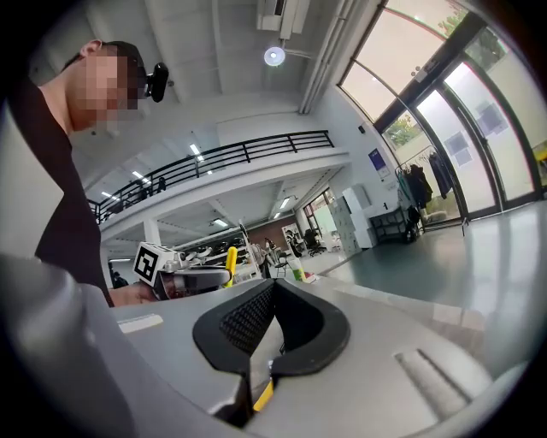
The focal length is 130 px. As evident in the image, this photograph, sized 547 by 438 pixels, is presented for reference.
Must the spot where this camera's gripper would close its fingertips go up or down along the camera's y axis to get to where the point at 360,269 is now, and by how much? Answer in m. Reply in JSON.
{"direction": "down", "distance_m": 1.017}

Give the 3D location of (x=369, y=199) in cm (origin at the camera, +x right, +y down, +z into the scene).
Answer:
(257.0, -44.9, 304.7)

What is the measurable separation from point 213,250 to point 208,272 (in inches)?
110.89

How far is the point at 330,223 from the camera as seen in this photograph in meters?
5.092

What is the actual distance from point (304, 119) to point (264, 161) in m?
2.653

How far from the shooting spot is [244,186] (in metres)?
2.709

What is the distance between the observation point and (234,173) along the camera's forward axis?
263.3 cm

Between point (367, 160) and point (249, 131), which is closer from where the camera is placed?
point (367, 160)

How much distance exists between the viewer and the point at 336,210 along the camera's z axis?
3945 millimetres

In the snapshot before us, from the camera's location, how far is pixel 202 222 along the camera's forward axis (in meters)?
4.652

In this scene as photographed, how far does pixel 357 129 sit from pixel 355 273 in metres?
3.409

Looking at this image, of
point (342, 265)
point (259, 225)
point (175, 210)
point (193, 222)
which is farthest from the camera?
point (259, 225)

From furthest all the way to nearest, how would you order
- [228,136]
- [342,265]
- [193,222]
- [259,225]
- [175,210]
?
[259,225] > [193,222] > [228,136] > [342,265] > [175,210]

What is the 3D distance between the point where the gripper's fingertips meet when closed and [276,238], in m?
5.590

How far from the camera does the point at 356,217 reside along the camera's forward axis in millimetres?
3121

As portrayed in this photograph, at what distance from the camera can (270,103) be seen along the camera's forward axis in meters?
3.645

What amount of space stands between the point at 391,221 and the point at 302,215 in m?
3.596

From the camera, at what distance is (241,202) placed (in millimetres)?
4244

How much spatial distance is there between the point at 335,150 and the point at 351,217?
1904 mm

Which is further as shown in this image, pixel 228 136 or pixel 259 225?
pixel 259 225

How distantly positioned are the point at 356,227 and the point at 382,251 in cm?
100.8

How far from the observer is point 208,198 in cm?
259.9

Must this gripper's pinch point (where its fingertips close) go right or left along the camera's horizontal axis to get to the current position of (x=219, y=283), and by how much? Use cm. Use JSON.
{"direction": "left", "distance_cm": 9.6}

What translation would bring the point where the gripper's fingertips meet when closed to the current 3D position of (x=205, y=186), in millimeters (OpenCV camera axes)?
(-1527, -715, 2480)

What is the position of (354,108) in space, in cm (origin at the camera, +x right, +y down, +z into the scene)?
(200.4, -274.9, 239.0)

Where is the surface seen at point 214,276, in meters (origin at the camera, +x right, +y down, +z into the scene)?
(-0.112, 0.111, 0.210)
